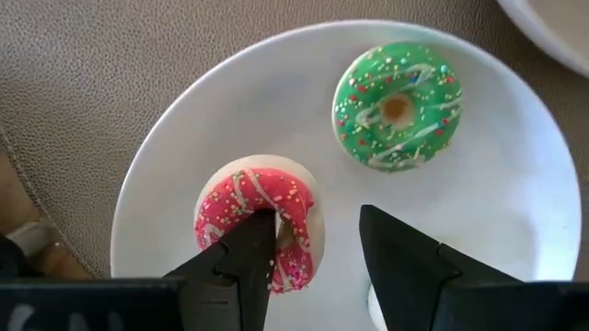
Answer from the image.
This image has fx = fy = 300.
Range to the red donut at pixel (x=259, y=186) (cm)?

~9.5 centimeters

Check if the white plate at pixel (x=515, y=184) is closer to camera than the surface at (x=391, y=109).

Nope

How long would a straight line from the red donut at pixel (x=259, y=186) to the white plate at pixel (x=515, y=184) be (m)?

~0.122 meters

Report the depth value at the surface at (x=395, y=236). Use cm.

~8.0 centimeters

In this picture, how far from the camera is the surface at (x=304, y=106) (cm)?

~12.1 centimeters

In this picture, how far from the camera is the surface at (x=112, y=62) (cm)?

~12.0 centimeters

